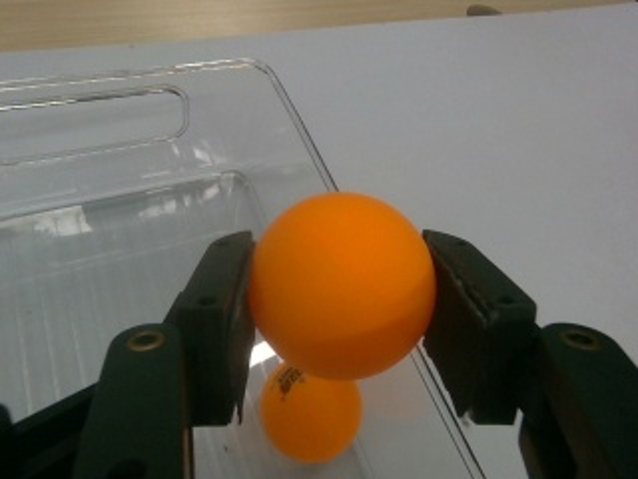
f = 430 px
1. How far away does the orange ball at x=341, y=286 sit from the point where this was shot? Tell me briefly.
Estimated at 0.07 metres.
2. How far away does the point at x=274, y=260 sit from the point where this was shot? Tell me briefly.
Estimated at 0.08 metres.
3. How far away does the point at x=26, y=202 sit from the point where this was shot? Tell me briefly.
Estimated at 0.21 metres.
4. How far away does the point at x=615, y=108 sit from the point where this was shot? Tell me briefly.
Estimated at 0.38 metres.
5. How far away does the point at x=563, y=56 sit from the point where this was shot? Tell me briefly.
Estimated at 0.41 metres.
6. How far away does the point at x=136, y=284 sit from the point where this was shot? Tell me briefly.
Estimated at 0.20 metres.
